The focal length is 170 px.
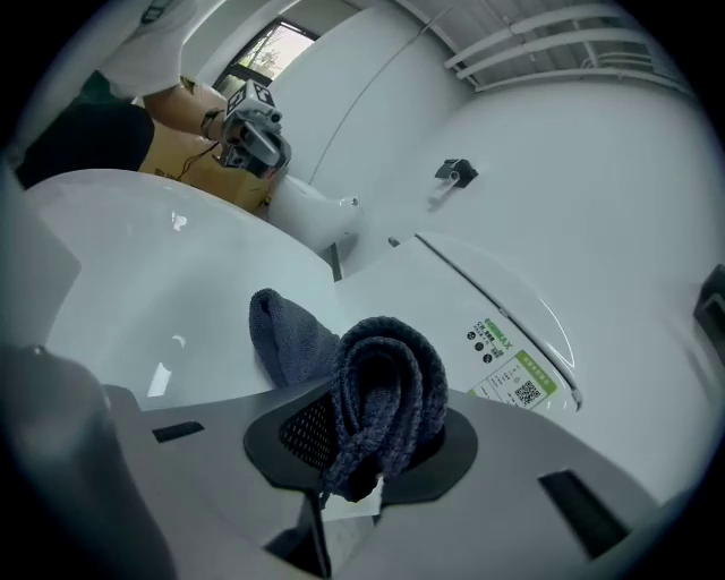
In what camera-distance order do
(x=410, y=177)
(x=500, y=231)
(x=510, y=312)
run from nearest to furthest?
1. (x=510, y=312)
2. (x=500, y=231)
3. (x=410, y=177)

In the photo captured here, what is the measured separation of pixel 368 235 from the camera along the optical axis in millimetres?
1305

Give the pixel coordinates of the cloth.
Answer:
(380, 390)

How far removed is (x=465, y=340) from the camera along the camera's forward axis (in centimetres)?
17.4

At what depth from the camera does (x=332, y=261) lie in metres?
1.629

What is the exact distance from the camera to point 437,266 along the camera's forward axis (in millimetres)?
259

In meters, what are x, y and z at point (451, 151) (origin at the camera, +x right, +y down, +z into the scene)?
(0.622, -0.988, 0.932)

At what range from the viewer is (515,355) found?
126 millimetres

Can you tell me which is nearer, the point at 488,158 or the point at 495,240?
the point at 495,240

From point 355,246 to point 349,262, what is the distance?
0.551ft

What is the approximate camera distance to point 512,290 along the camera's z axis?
16.3 centimetres

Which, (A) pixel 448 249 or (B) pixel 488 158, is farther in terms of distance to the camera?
(B) pixel 488 158

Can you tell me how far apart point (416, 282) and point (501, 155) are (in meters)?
0.933

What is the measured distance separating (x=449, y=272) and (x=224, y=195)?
894 mm

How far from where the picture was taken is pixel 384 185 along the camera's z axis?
1.609 metres

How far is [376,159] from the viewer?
1458 millimetres

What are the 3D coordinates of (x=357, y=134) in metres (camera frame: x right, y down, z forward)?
(-0.058, -1.505, 1.305)

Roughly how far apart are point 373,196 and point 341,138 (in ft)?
2.169
